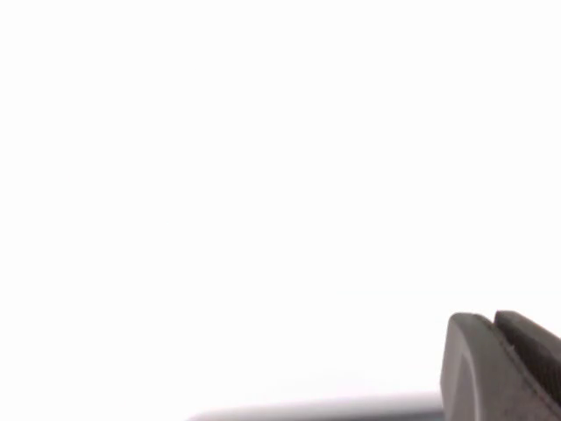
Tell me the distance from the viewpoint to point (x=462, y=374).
4.0 inches
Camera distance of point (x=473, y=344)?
3.8 inches
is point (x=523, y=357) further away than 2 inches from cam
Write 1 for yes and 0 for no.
1
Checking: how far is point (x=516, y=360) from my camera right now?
3.6 inches
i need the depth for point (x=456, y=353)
4.2 inches
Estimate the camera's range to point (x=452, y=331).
4.4 inches
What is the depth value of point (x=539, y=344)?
3.8 inches
